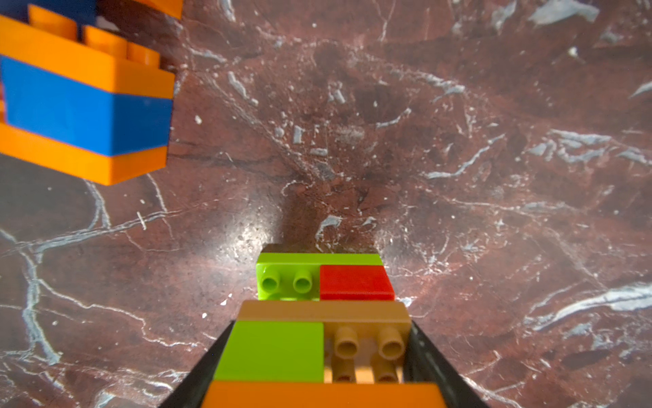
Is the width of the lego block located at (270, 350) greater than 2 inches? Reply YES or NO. NO
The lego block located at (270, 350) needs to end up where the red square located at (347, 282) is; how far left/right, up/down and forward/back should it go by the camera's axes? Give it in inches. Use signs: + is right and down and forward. [1.1, -0.4, 1.2]
